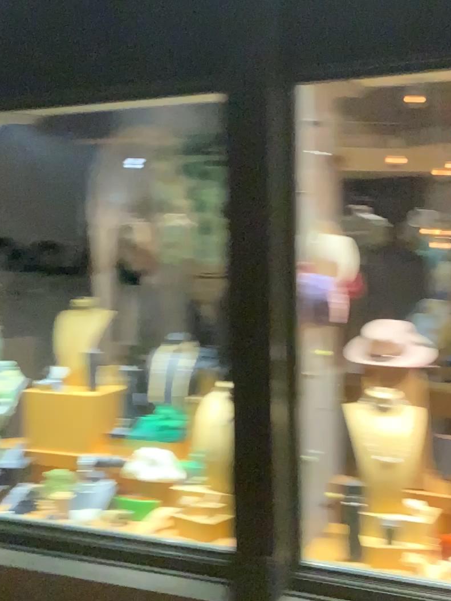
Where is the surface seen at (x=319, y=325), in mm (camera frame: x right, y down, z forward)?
(354, 93, 3462)

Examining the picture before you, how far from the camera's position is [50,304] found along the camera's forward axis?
16.2ft

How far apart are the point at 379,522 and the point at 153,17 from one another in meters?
2.13

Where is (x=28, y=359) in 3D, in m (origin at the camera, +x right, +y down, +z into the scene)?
(-1.06, 0.32, 4.86)

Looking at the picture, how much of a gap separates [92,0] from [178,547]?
2.24 meters

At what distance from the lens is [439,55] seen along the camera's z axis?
3.10 meters

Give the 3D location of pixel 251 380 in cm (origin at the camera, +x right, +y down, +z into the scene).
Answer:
(9, 30, 340)

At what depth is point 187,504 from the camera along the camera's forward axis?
411 centimetres

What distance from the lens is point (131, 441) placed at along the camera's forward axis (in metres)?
4.60

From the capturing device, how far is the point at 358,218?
3851mm

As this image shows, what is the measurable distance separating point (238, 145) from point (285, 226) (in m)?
0.35

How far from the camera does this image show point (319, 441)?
3.57 meters

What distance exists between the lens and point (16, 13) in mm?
3810

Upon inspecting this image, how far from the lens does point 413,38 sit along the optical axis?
3126mm

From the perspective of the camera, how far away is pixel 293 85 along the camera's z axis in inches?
128
